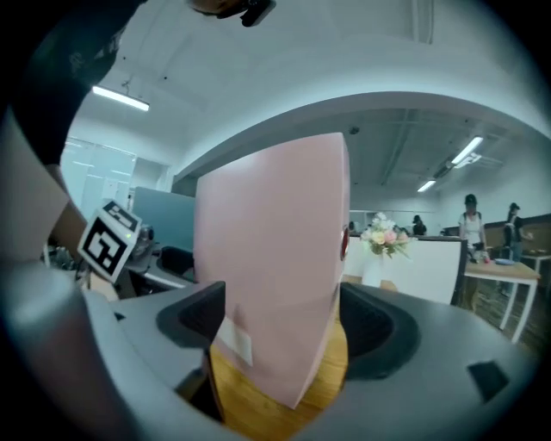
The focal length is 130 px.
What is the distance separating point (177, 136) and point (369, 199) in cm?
703.7

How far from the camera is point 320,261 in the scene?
0.076 metres

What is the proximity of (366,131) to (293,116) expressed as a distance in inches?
102.65

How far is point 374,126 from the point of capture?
2.257m

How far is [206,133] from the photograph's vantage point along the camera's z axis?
6.948 feet

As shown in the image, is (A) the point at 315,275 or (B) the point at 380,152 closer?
(A) the point at 315,275

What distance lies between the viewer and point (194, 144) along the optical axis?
240.0 centimetres

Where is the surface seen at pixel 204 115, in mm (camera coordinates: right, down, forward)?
(-1675, -2250, 2157)

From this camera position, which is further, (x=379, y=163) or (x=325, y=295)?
(x=379, y=163)

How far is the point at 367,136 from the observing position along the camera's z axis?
8.631ft

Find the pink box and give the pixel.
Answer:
(270, 258)

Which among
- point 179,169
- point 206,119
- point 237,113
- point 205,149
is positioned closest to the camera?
point 237,113

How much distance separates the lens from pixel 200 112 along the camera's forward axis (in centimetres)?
205.9

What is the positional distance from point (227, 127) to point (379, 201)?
5746mm

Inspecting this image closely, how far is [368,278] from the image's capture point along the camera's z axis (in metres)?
0.418

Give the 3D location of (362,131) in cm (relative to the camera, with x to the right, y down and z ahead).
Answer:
(199.1, -214.0, 252.5)

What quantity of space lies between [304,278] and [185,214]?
0.461 m

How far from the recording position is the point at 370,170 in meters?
4.005
